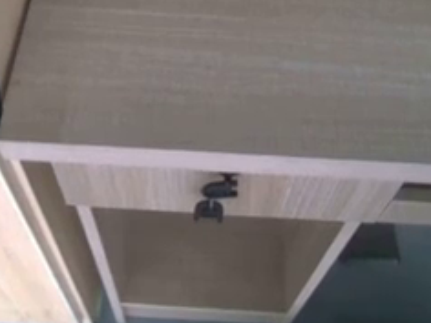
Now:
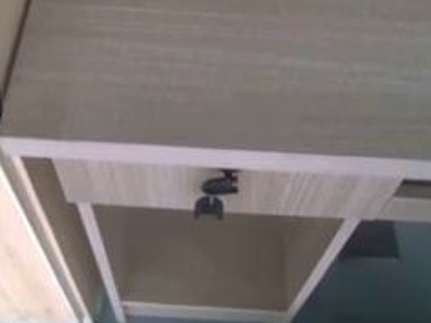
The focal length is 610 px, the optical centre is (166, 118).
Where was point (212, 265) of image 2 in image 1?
[212, 267]
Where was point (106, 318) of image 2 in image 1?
[106, 319]
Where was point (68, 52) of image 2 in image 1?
[67, 55]
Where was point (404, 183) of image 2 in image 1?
[404, 186]
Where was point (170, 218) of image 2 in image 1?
[170, 220]
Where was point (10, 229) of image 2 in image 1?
[9, 231]
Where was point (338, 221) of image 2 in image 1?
[338, 224]
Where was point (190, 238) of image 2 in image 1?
[190, 240]
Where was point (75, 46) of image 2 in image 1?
[74, 49]
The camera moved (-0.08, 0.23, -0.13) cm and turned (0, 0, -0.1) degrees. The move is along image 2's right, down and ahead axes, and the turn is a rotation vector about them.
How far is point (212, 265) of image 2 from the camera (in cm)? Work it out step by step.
Same point in image 1: (212, 267)
Lens distortion: small
Without the rotation = (212, 267) rotated by (0, 0, 0.1) degrees = (212, 267)
Shift in y = 267 - 265 = 2 px, too small to triangulate
Depth by eye ~ 97.0 cm
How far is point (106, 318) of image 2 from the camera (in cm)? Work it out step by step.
Same point in image 1: (106, 319)
Lens distortion: small
Without the rotation = (106, 319) rotated by (0, 0, 0.1) degrees = (106, 319)
Shift in y = 319 - 318 = 1 px, too small to triangulate
Depth by eye ~ 103.0 cm
